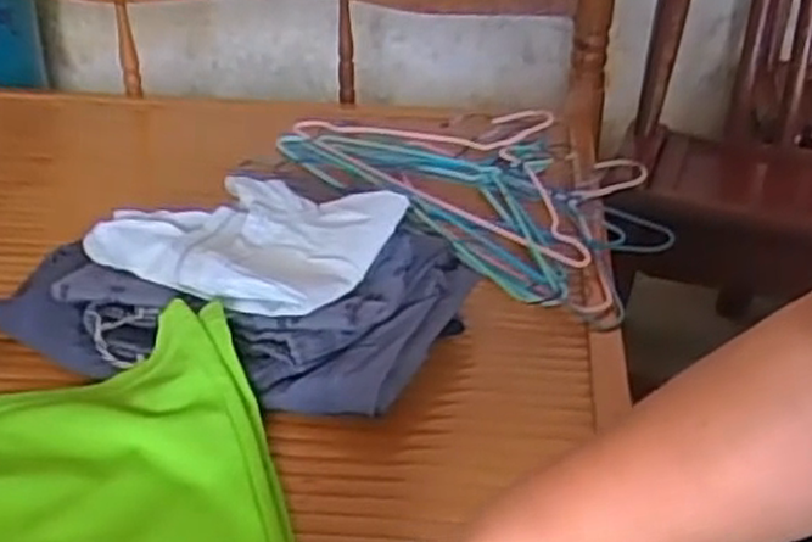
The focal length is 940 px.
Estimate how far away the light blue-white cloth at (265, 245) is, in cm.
70.5
